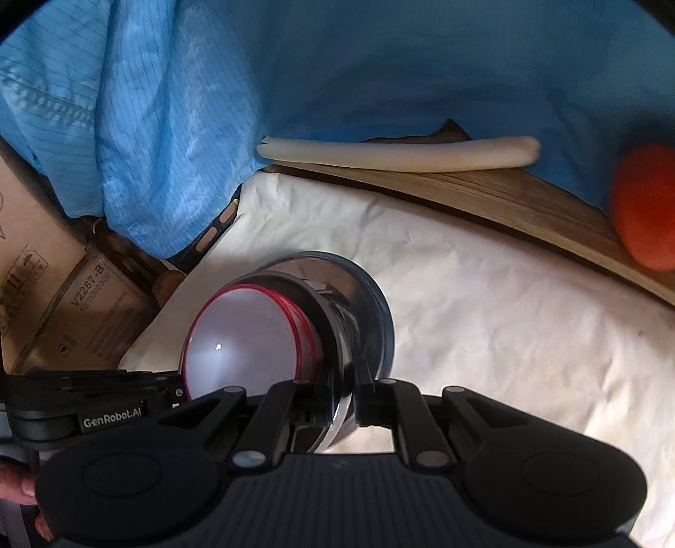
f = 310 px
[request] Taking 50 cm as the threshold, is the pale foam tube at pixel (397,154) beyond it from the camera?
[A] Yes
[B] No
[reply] [B]
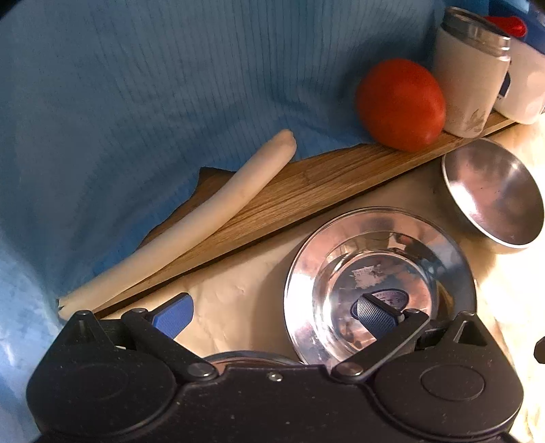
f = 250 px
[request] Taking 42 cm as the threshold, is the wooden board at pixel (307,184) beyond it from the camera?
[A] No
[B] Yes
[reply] [A]
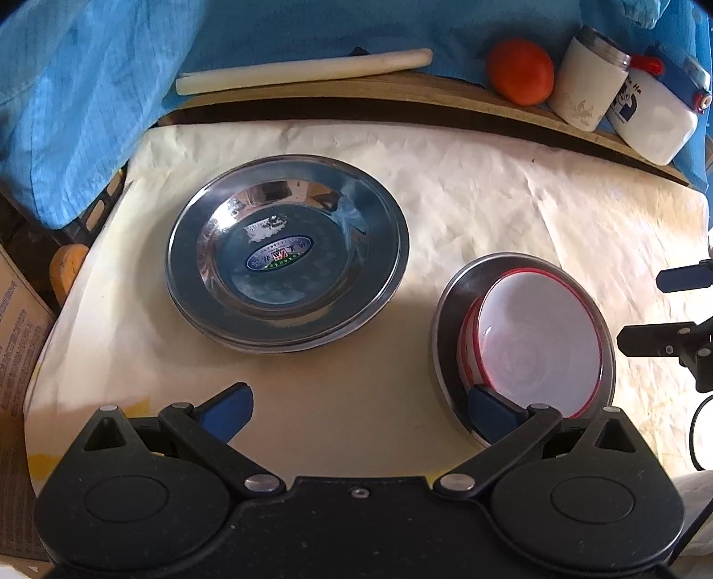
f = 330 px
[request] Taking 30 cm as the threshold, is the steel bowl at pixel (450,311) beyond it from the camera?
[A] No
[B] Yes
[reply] [A]
